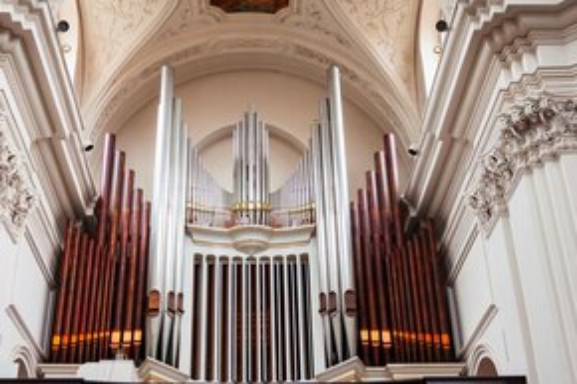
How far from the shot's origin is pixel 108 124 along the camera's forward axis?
17.3 m

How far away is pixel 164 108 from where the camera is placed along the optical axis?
15093mm

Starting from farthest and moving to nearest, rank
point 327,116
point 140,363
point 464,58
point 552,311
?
point 327,116
point 140,363
point 464,58
point 552,311

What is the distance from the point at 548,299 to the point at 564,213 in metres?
0.94

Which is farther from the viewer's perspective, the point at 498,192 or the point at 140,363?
the point at 140,363

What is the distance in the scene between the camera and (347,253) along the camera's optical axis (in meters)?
13.7

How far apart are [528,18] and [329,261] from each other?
18.4 ft

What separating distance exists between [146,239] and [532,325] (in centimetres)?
729

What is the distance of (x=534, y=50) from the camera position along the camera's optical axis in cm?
1003

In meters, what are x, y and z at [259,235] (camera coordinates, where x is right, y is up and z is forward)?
(-0.53, -0.78, 15.24)

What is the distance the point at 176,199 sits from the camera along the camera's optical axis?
14699 millimetres

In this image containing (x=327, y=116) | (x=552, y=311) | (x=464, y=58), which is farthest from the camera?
(x=327, y=116)

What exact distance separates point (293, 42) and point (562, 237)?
965cm

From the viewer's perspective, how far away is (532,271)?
31.2 ft

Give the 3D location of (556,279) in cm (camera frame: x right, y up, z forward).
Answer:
(283, -91, 904)

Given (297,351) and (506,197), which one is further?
(297,351)

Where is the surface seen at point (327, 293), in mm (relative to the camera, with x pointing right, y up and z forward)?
(618, -1619, 13652)

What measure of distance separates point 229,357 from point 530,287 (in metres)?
6.19

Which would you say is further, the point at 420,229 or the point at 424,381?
the point at 420,229

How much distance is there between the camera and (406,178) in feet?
55.3

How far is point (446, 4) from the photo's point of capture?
1256 centimetres

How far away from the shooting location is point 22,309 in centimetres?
1181

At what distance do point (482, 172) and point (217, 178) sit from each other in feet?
24.2
